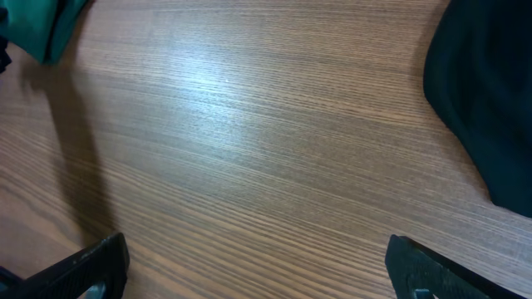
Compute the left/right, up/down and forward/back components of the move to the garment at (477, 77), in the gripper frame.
6.7in right / 1.4in up / 5.8in forward
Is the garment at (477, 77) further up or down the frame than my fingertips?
up
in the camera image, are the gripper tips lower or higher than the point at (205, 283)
higher
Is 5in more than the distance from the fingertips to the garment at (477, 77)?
no
